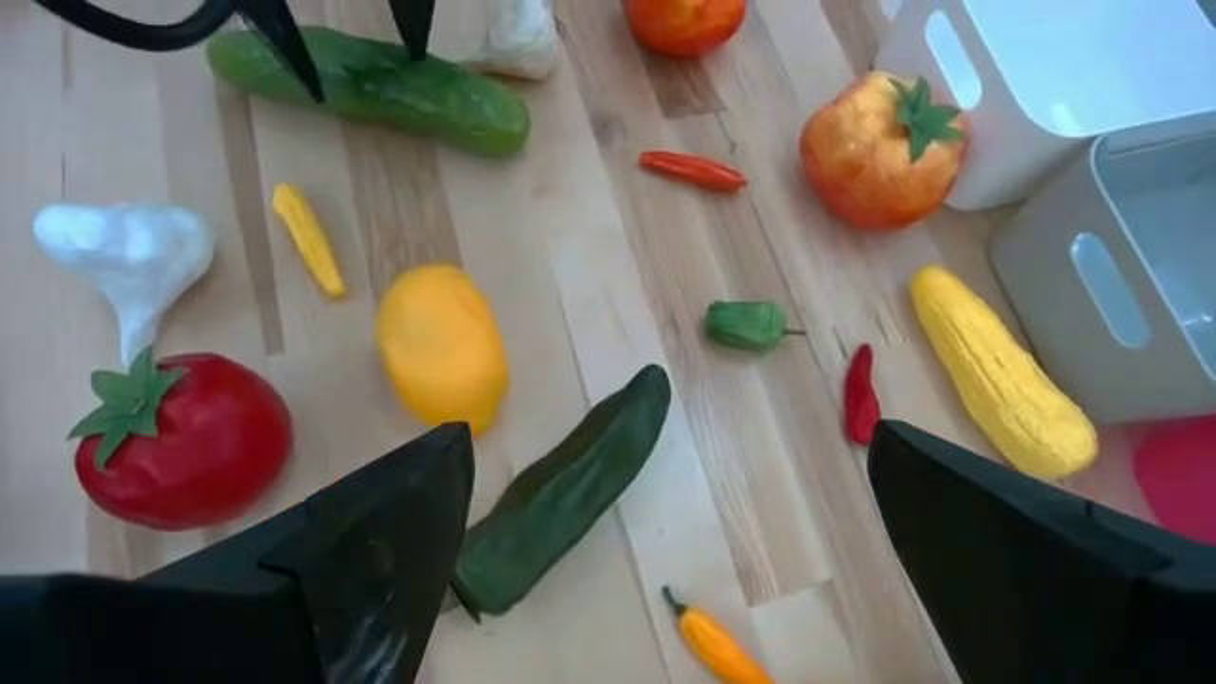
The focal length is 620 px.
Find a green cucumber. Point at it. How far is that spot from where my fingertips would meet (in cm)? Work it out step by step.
Where the fingertips would meet: at (676, 450), depth ≈ 10.9 cm
Green cucumber: at (428, 97), depth ≈ 31.1 cm
Ahead = object depth − fingertip depth = 31.1 − 10.9 = 20.2 cm
Right of the fingertips ≈ -10.5 cm
Down from the fingertips ≈ -14.3 cm
Total distance = √(ahead² + right² + down²) = √(20.2² + (-10.5)² + (-14.3)²) = 26.9 cm
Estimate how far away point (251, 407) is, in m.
0.23
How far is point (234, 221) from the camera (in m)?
0.31
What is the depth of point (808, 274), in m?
0.34
